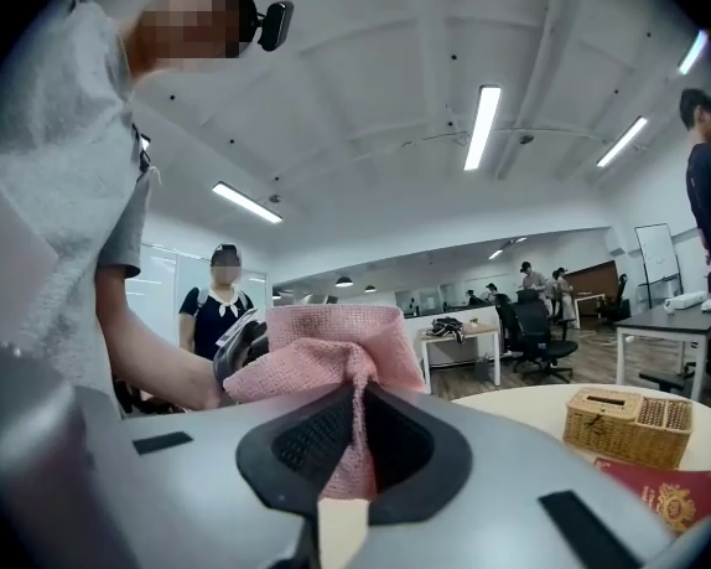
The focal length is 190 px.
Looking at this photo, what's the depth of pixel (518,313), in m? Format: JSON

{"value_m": 1.888}

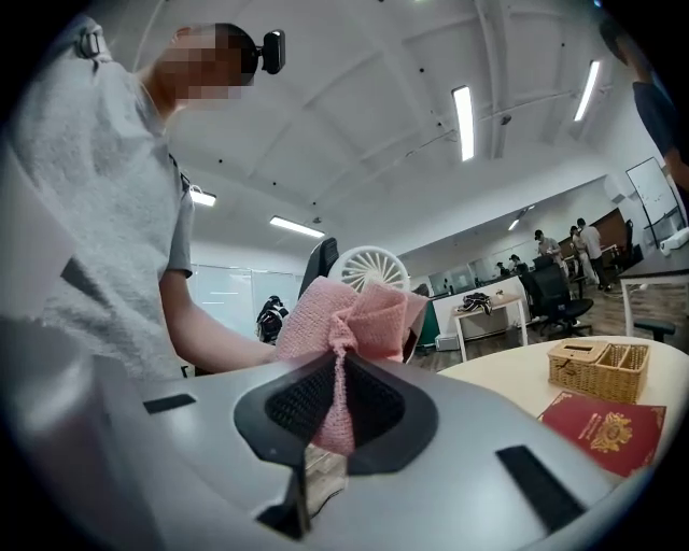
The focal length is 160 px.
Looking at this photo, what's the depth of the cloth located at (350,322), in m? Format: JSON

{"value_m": 0.116}

